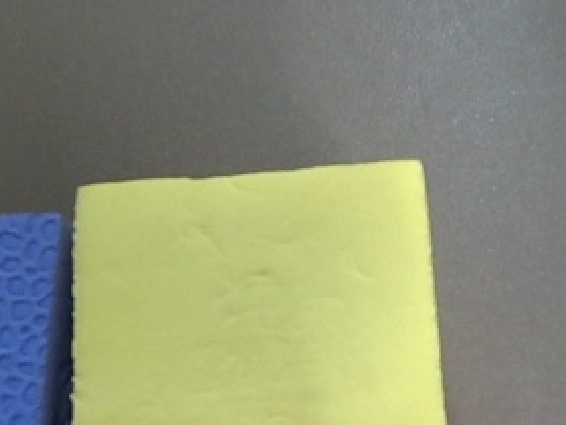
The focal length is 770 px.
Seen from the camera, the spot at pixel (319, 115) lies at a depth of 211 mm.
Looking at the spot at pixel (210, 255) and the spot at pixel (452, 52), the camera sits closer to the spot at pixel (210, 255).
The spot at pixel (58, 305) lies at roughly 138 mm from the camera.
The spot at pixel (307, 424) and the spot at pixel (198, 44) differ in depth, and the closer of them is the spot at pixel (307, 424).
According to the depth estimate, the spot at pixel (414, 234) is 135 mm from the camera.
